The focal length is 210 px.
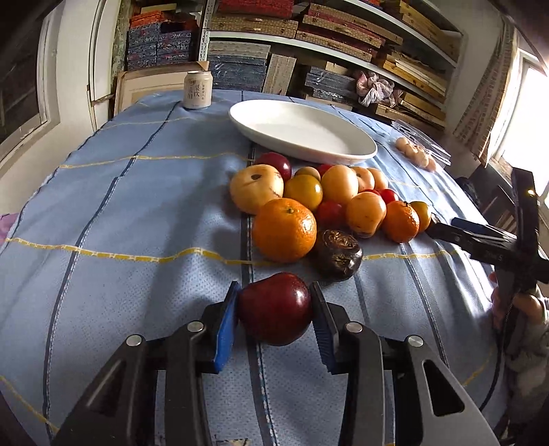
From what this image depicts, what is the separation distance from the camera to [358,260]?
151 mm

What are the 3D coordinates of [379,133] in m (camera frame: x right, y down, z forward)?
(0.323, -0.310, 0.545)

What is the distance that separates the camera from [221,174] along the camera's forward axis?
0.742 ft

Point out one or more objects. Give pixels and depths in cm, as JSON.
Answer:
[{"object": "white oval ceramic dish", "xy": [301, 132], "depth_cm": 35.7}, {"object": "table", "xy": [137, 213], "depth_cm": 16.6}]

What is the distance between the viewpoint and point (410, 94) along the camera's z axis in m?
1.085

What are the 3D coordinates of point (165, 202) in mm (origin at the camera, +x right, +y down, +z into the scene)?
(-105, -29, 181)

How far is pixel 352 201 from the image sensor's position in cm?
18.3

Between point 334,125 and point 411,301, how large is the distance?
374mm

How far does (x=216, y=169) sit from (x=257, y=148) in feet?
0.268

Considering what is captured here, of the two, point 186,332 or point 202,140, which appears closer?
point 186,332

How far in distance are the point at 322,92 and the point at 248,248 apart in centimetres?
142.8

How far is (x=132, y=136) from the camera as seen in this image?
0.884 feet

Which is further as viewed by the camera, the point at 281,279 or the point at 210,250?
the point at 210,250

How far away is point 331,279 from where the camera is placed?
0.517 feet

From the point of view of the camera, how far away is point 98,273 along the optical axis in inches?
4.66

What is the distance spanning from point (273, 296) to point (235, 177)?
0.116 meters

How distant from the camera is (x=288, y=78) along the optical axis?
1.132 metres

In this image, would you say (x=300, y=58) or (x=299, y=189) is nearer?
(x=299, y=189)
